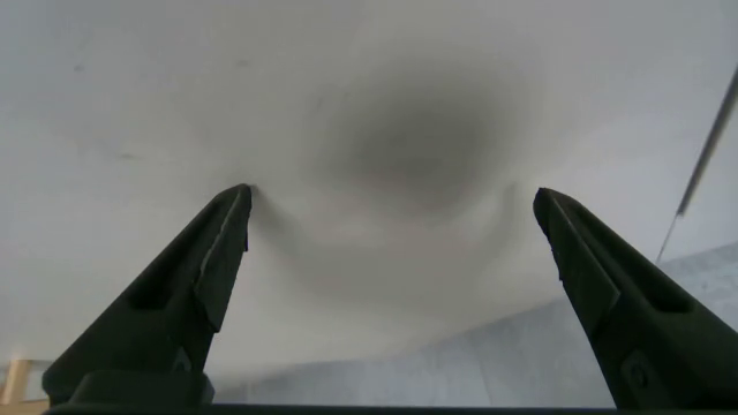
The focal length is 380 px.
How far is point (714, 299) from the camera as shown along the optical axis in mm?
472

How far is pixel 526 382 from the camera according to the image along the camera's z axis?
56.3cm

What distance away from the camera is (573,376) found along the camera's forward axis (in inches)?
20.93

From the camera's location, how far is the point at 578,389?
1.727ft

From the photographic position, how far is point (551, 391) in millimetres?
543
